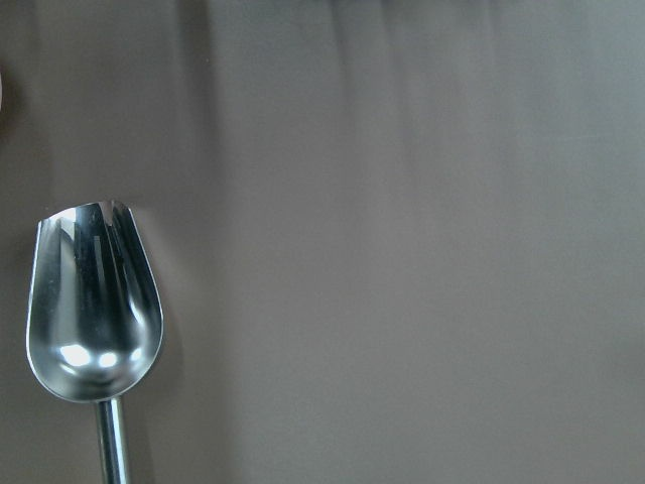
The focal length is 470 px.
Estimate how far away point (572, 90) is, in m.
0.384
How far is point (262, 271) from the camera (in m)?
0.376
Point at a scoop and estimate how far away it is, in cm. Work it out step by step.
Position in the image: (95, 320)
Endpoints: (26, 334), (159, 346)
Apparent size = sqrt((159 - 26)^2 + (346 - 334)^2) = 134 px
Physical size ≈ 9.7 cm
Distance from the camera = focal length * physical size / apparent size = 470 * 9.7 / 134 = 34.0 cm
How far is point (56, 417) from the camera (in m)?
0.371
